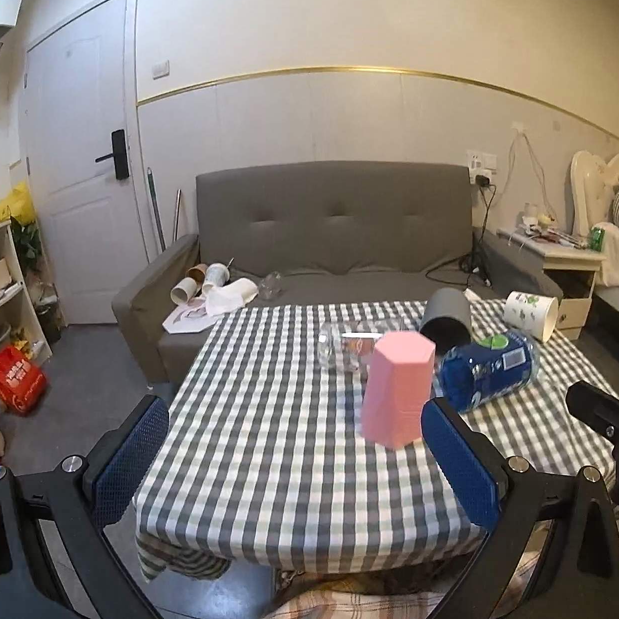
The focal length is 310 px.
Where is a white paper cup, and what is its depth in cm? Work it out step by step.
Pixel: (187, 287)
Edge pixels: (174, 302), (195, 280)
Apparent size = sqrt((195 - 174)^2 + (302 - 280)^2) = 30 px
Actual size ≈ 11.2 cm
Depth = focal length * actual size / apparent size = 310 * 11.2 / 30 = 115.7 cm
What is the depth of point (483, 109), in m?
0.975
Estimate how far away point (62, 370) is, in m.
1.237
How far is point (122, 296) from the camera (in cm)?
83.0
